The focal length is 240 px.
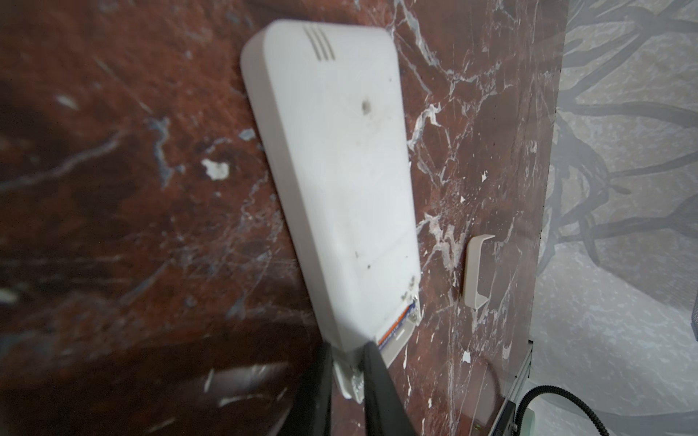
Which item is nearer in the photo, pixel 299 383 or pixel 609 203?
pixel 299 383

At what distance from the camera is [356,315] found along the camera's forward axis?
8.4 cm

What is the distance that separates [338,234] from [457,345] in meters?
0.19

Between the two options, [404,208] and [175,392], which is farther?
[404,208]

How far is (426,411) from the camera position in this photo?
0.17 meters

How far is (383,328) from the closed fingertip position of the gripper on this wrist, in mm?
18

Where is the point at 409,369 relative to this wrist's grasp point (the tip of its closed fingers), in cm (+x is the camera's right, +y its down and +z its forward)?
(3.8, 3.6, 5.6)

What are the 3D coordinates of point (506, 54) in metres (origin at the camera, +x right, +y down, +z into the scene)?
(0.148, -0.143, 0.229)

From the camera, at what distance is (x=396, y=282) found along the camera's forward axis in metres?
0.10

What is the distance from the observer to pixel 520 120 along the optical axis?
0.29 meters

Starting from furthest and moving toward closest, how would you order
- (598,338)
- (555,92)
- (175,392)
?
(598,338) → (555,92) → (175,392)

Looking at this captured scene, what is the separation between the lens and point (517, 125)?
0.28 metres

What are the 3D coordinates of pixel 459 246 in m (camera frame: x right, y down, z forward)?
(0.087, 0.021, 0.191)

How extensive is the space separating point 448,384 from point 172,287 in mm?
221

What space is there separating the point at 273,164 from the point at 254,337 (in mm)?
50

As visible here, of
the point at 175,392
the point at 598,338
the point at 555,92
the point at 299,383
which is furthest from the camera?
the point at 598,338

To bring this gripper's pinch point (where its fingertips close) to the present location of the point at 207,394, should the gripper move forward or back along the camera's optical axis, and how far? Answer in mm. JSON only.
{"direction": "back", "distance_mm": 26}

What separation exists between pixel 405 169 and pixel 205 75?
68 mm

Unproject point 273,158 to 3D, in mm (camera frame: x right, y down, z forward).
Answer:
(-21, -15, 69)

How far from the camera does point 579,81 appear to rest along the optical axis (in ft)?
1.66

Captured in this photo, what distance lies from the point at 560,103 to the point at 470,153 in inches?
20.88

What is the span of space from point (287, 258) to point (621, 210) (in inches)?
26.22

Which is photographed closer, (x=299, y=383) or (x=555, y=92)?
(x=299, y=383)

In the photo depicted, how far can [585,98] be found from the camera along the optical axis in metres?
0.50

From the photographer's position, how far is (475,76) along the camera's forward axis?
0.18 meters

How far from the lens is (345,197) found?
0.07 m

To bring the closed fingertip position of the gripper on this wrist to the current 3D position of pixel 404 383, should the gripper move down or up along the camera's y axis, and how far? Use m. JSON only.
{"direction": "down", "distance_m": 0.043}
